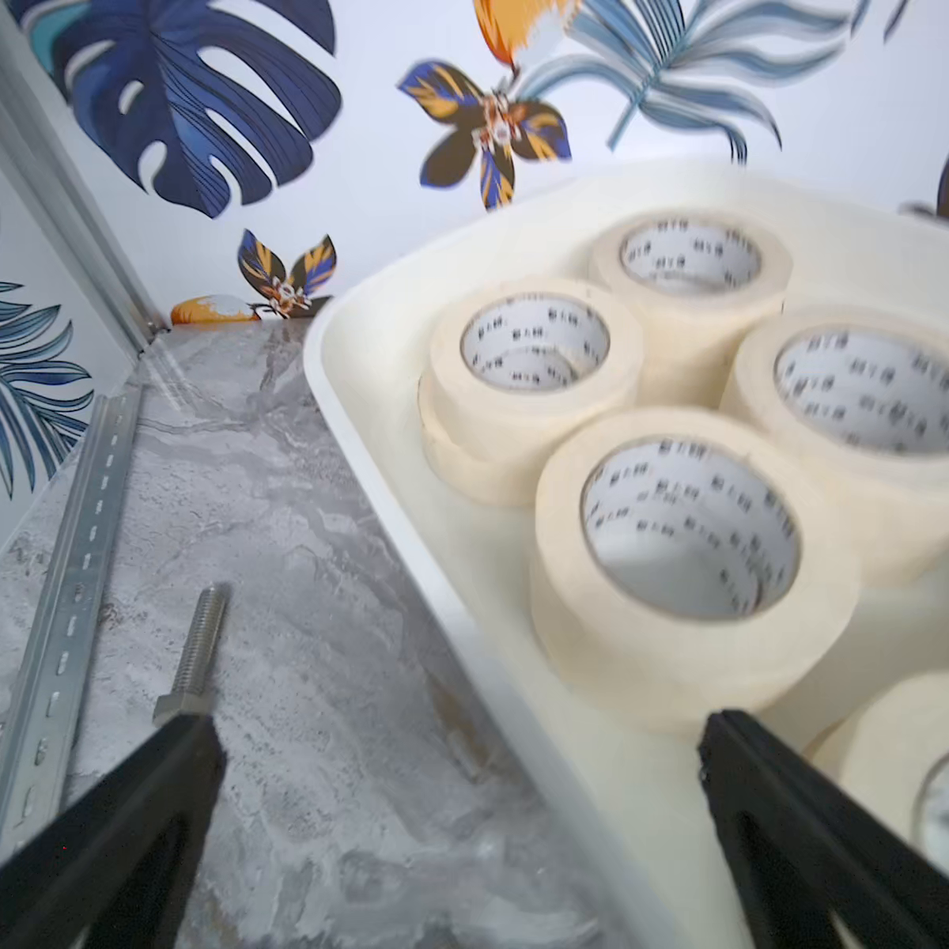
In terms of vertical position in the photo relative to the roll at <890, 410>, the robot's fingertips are further down.
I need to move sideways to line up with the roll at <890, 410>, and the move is 191 mm right.
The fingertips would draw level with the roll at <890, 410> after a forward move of 154 mm.
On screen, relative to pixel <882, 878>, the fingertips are higher.
